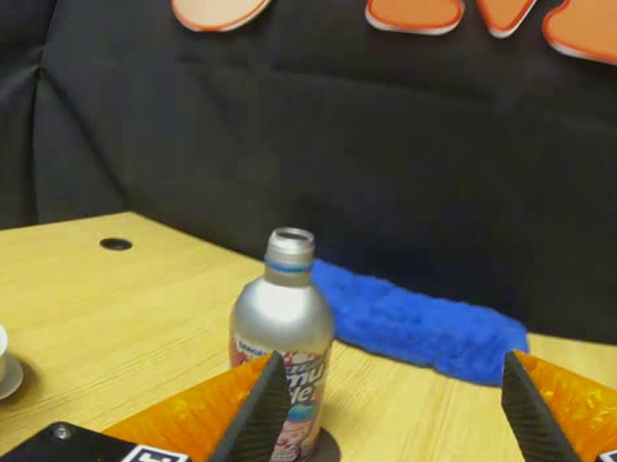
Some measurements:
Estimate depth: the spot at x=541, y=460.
About 0.088 m.
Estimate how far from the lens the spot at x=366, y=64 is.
0.426 m.
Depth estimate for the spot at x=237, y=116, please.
It's 0.551 m away.
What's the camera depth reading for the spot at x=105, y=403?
0.301 m, roughly.
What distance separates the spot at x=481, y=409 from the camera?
It's about 0.320 m away.
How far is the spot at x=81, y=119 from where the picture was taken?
0.697 m.
